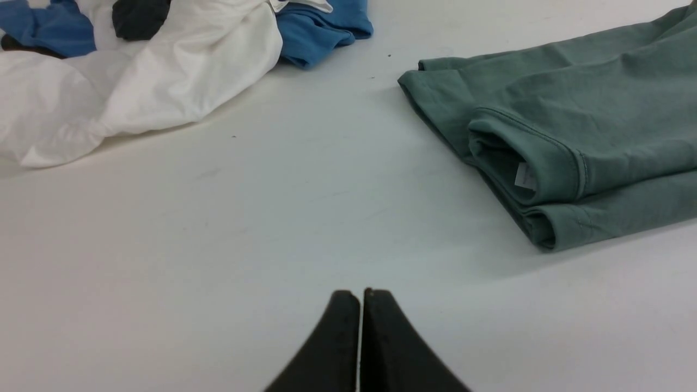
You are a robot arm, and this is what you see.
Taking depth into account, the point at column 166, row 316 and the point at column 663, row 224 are 28.7 centimetres apart.
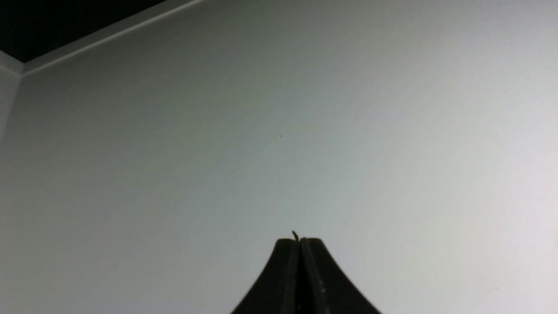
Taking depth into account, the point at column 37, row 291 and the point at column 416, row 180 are 42.1 centimetres apart.
